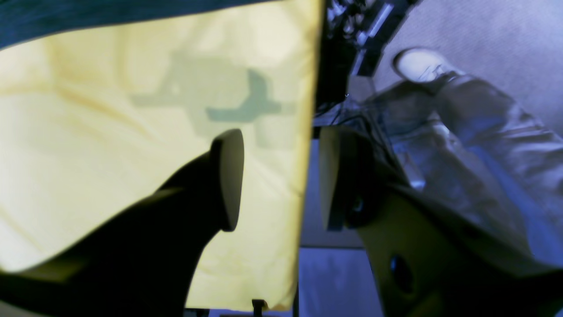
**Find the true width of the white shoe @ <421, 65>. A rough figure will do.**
about 122 mm

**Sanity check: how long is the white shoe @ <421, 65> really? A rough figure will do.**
about 222 mm

